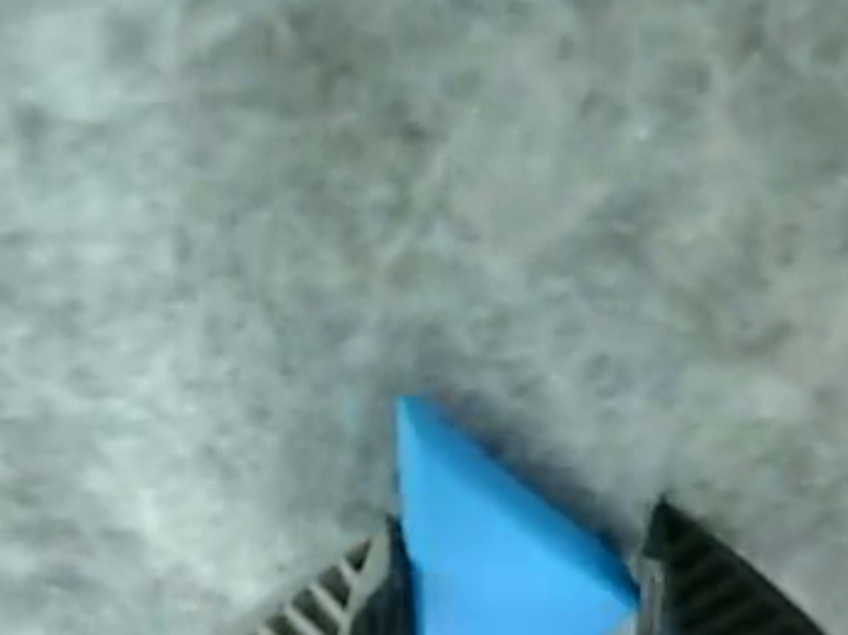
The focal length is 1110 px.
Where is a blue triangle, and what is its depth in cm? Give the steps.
Location: (489, 570)
Endpoints: (416, 591), (633, 578)
Size in pixels = sqrt((633 - 416)^2 + (591 - 578)^2) = 217 px
Actual size ≈ 2.3 cm
Distance from the camera = focal length * actual size / size in pixels = 1110 * 2.3 / 217 = 11.8 cm
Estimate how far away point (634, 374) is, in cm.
10.9
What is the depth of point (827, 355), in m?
0.11
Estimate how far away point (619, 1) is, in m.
0.09
